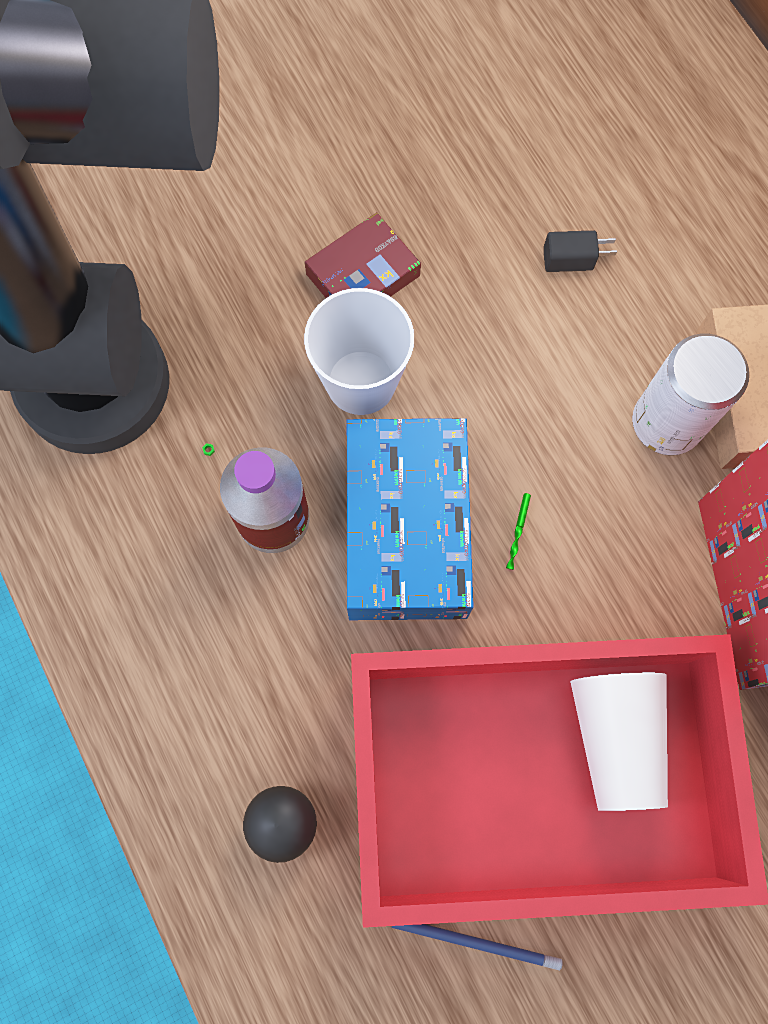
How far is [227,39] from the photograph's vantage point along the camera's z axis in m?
1.021

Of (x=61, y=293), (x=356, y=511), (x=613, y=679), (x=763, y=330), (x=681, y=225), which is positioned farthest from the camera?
(x=681, y=225)

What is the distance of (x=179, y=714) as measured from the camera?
0.840 metres

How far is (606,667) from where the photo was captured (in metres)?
0.850

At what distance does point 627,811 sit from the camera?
32.22 inches

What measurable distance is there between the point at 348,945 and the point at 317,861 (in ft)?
0.225

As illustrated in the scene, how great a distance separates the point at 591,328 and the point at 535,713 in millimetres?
363

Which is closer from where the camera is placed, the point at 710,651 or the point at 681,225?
the point at 710,651

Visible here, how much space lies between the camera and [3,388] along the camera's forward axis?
0.802 m

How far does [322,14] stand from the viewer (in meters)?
1.030

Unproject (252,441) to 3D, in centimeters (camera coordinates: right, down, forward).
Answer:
(-12.0, -6.4, 90.5)

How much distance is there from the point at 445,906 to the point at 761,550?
14.18 inches

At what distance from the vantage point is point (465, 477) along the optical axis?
2.736ft

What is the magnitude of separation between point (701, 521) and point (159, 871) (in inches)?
21.70

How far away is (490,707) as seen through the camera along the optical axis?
33.08 inches

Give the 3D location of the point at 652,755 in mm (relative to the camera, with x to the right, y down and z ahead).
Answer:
(207, 188, 766)

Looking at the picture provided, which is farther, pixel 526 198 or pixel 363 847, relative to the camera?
pixel 526 198

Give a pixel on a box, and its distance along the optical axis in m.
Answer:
(364, 261), 0.925 m
